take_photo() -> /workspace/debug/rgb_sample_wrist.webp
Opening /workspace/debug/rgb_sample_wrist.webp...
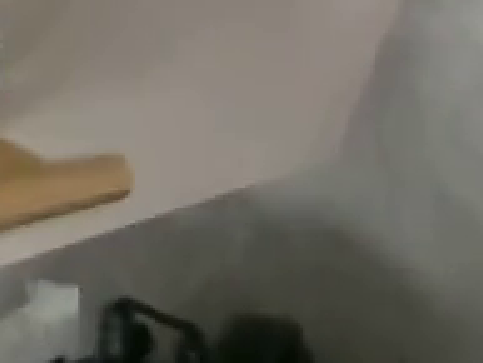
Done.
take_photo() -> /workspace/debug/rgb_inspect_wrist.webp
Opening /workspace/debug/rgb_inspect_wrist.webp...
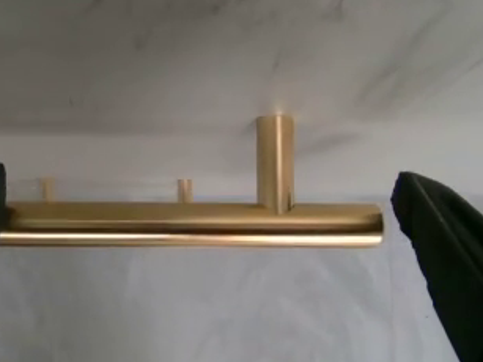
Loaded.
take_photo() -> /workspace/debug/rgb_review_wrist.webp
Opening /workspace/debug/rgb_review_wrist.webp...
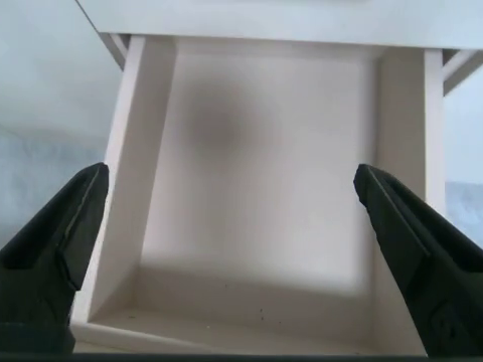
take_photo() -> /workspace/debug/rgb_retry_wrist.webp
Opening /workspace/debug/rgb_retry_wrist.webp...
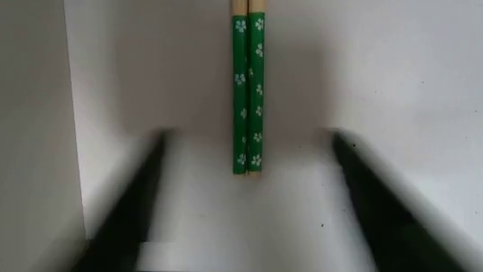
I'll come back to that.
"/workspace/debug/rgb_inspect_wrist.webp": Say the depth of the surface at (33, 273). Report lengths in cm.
49.3 cm.
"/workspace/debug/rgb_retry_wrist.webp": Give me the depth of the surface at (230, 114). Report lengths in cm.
15.9 cm.
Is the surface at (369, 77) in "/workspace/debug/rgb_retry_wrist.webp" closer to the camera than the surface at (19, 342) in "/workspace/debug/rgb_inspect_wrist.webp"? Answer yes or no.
Yes.
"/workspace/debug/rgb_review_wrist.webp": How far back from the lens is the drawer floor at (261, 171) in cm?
48.7 cm.
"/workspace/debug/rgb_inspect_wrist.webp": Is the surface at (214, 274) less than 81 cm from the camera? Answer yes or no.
Yes.
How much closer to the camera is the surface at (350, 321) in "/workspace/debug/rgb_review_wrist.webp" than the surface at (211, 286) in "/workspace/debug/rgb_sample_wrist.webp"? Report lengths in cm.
32.7 cm.
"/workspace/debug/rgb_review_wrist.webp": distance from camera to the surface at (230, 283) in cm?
45.9 cm.
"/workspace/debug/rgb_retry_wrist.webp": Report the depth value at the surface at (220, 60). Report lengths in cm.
15.3 cm.
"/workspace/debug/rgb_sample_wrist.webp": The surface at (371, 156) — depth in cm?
70.9 cm.
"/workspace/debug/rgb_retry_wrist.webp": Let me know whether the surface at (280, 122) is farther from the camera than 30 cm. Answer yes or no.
No.
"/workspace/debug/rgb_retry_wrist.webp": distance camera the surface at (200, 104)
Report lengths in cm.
15.7 cm.
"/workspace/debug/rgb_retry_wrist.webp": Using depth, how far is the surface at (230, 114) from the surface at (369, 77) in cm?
7.4 cm.
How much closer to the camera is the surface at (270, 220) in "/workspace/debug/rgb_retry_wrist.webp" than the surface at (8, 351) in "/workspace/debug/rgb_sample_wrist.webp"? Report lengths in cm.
68.4 cm.
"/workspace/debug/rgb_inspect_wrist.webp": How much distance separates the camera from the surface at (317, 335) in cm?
56.2 cm.
